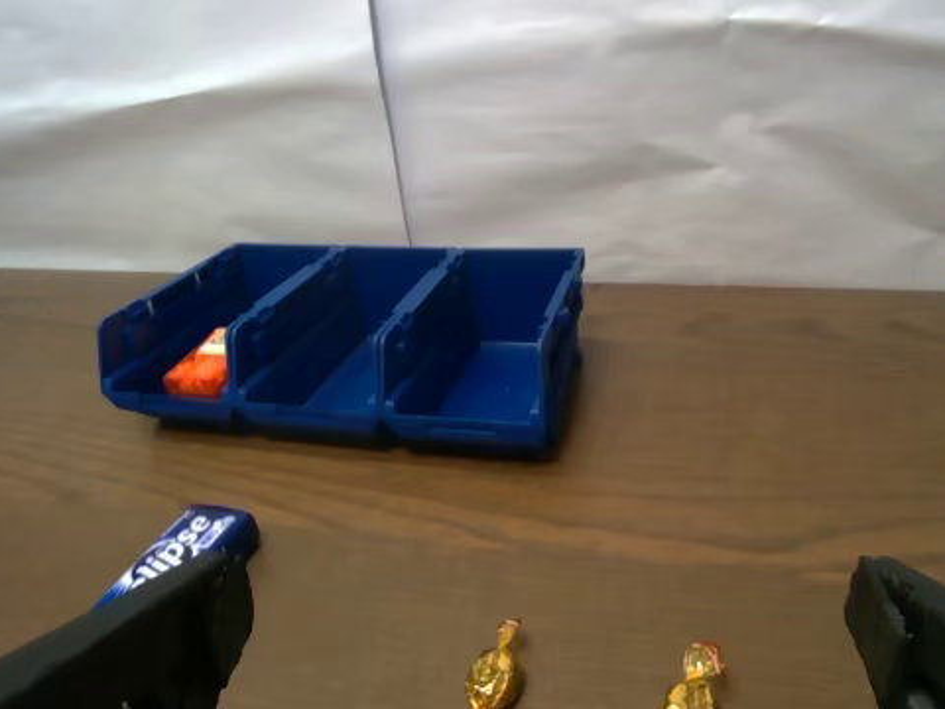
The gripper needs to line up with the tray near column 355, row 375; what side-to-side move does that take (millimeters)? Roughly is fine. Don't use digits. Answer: left one hundred fifty-six millimetres
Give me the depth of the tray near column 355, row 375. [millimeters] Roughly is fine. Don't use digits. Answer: four hundred eighty-one millimetres
